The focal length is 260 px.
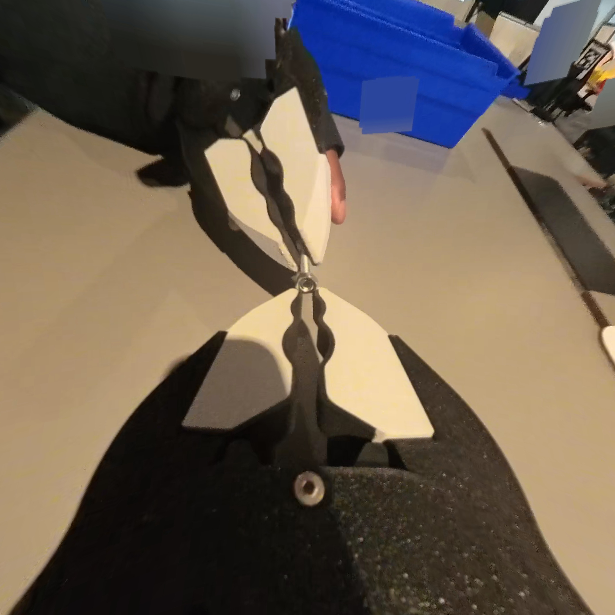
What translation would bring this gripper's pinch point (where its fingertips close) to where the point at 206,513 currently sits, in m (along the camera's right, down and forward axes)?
(-0.017, 0.047, -0.098)

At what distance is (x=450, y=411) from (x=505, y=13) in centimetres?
625.8

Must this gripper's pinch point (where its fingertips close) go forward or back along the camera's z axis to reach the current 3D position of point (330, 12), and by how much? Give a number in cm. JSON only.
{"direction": "forward", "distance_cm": 13.9}

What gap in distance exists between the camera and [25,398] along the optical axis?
5.20 inches

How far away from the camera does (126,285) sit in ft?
0.573

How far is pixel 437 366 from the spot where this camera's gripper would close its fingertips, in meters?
0.131

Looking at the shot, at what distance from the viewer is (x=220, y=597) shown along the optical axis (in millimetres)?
37

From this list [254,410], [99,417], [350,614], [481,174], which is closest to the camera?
[350,614]

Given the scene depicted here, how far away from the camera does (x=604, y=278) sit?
12.83 inches

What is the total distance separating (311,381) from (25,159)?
287 mm

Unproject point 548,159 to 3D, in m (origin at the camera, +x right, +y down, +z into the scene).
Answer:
(0.462, -0.283, 0.494)

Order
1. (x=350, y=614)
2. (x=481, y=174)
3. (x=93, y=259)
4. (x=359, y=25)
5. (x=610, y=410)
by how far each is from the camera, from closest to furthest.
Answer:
(x=350, y=614)
(x=93, y=259)
(x=610, y=410)
(x=359, y=25)
(x=481, y=174)

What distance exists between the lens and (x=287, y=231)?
0.486ft

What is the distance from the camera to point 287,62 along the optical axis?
0.139 m

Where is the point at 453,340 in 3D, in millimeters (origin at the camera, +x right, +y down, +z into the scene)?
(124, 28, 218)

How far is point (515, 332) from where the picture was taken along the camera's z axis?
0.790ft

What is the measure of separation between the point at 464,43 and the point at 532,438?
1.949 feet

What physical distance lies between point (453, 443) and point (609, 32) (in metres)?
6.535

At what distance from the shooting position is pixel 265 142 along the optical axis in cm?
14.3

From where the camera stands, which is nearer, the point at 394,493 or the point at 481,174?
the point at 394,493

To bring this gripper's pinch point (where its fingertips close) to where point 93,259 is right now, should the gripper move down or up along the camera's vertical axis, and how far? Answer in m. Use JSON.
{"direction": "up", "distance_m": 0.022}

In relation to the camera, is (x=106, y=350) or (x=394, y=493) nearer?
(x=394, y=493)

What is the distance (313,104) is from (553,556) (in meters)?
0.294

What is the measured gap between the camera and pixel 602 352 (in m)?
0.256

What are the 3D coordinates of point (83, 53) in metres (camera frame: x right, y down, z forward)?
(-0.169, -0.191, 0.194)

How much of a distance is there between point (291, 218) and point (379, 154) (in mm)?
272

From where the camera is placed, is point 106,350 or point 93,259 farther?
point 93,259
